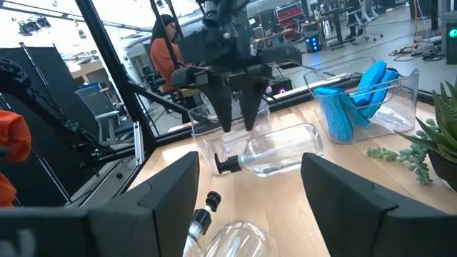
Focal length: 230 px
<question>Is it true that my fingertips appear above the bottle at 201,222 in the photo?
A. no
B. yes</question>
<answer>B.</answer>
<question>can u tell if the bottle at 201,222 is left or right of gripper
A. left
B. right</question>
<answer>A.</answer>
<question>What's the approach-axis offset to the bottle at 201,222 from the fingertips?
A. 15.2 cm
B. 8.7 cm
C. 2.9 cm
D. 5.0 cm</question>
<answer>A.</answer>
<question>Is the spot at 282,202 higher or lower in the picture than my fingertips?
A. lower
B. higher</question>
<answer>A.</answer>
